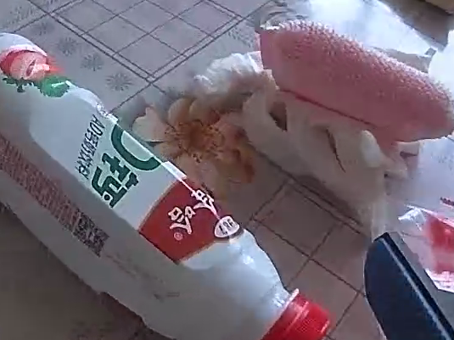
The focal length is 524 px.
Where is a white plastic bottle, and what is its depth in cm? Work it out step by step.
Location: (89, 172)
Edge pixels: (75, 273), (170, 163)
Apparent span = √((170 - 75)² + (273 - 163)²) = 145 px
True span ≈ 5.7 cm
Depth = focal length × true span / apparent span = 524 × 5.7 / 145 = 20.6 cm
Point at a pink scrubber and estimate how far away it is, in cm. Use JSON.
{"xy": [352, 79], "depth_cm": 22.8}
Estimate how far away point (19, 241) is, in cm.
23.3
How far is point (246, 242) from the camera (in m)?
0.186
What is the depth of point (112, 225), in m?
0.183
